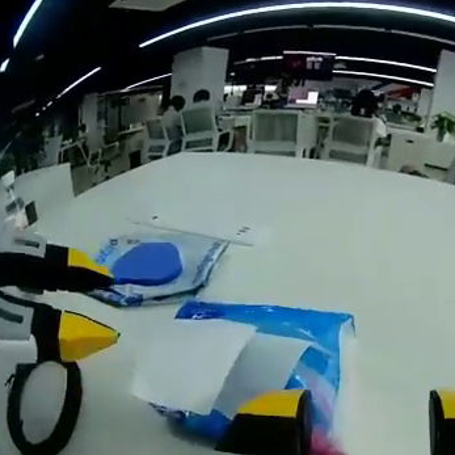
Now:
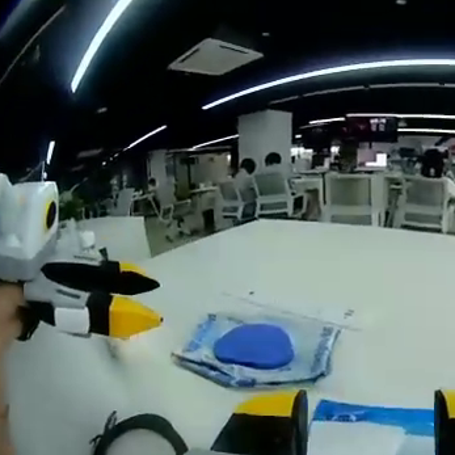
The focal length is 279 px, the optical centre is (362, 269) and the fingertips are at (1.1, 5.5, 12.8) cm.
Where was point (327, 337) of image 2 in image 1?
[214, 250]
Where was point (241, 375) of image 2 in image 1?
[131, 293]
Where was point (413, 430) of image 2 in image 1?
[265, 329]
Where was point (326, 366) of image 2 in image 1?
[207, 277]
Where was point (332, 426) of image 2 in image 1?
[188, 325]
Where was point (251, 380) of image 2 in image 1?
[138, 297]
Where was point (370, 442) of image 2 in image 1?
[218, 339]
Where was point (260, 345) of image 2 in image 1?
[151, 263]
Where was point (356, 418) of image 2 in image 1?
[211, 315]
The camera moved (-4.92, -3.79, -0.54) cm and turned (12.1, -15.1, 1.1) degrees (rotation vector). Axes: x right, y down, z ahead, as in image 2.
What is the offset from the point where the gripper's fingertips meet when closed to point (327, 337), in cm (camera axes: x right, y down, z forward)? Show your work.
Match in image 1: (214, 250)
Lens distortion: too large to triangulate
Depth ≈ 34.4 cm
Right of the camera ≈ -4.5 cm
Down from the camera ≈ 8.7 cm
Offset = (right, down, depth) - fingertips = (-4.5, 8.7, 34.4) - (1.1, 5.5, 12.8) = (-5.6, 3.2, 21.6) cm
Between the fingers? no
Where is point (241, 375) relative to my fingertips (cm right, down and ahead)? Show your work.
Match in image 1: (131, 293)
Lens distortion: too large to triangulate
Depth ≈ 28.3 cm
Right of the camera ≈ -13.9 cm
Down from the camera ≈ 12.3 cm
Offset = (right, down, depth) - fingertips = (-13.9, 12.3, 28.3) - (1.1, 5.5, 12.8) = (-15.0, 6.8, 15.5) cm
Between the fingers? no
